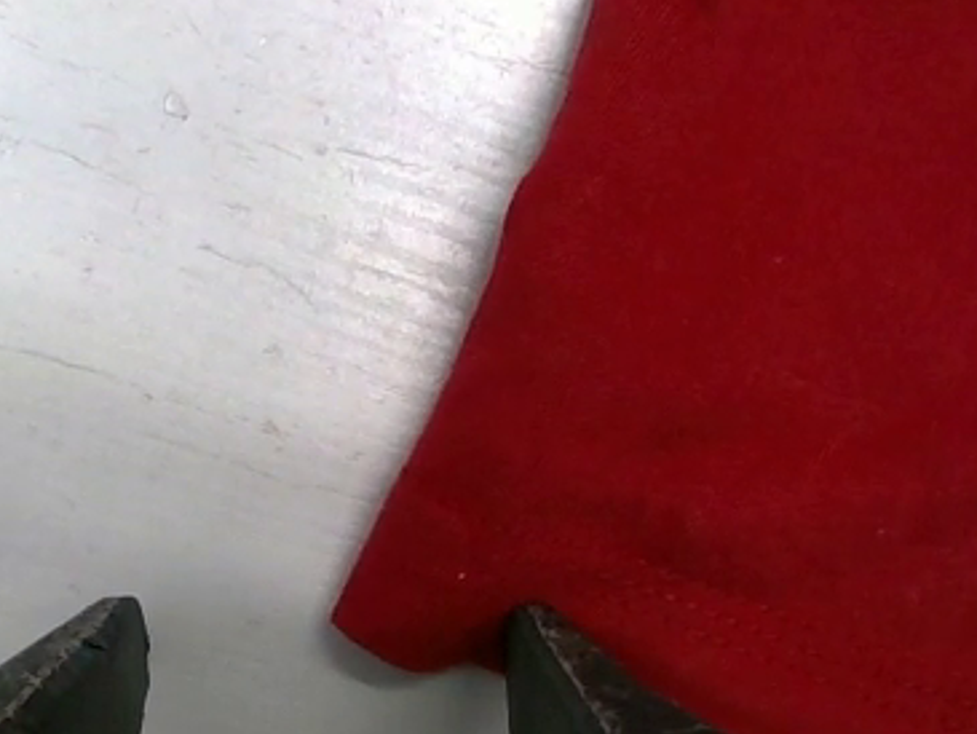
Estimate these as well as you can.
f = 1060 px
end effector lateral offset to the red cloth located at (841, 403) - Right: 7.3 centimetres.
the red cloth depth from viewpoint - 14.6 centimetres.
